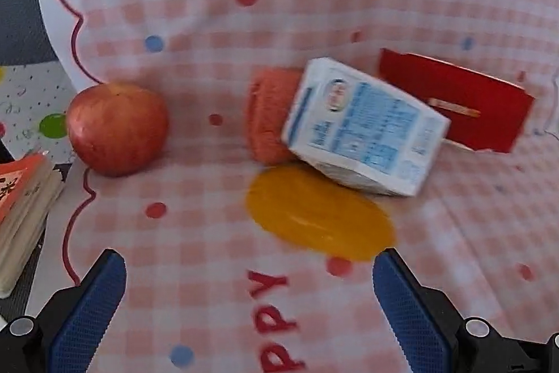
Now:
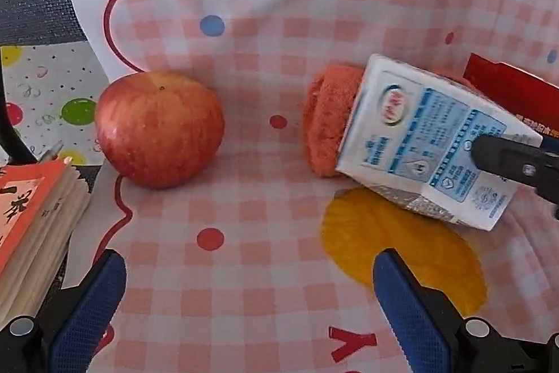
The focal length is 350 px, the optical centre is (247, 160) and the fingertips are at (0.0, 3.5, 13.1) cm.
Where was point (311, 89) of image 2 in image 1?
[251, 89]
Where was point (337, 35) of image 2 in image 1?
[253, 44]
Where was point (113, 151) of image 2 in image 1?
[79, 145]
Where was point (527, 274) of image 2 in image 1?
[443, 231]
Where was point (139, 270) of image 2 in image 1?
[100, 235]
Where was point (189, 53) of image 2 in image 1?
[138, 66]
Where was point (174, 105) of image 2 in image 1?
[125, 104]
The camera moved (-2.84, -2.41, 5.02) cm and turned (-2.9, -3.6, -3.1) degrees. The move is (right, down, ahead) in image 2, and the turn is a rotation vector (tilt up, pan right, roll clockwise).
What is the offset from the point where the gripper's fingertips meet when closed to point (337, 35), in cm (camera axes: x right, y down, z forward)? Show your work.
Match in image 1: (253, 44)
Lens distortion: too large to triangulate
Depth ≈ 19.5 cm
Right of the camera ≈ 5.4 cm
Down from the camera ≈ -7.5 cm
Offset = (right, down, depth) − fingertips = (5.4, -7.5, 19.5) − (0.0, 3.5, 13.1) = (5.4, -11.0, 6.4) cm
Between the fingers? no
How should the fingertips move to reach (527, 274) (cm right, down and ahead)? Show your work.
Match in image 1: (443, 231)
Lens distortion: too large to triangulate
Depth ≈ 15.7 cm
Right of the camera ≈ 17.5 cm
Down from the camera ≈ 7.1 cm
Offset = (right, down, depth) − fingertips = (17.5, 7.1, 15.7) − (0.0, 3.5, 13.1) = (17.5, 3.6, 2.6) cm
Between the fingers? no
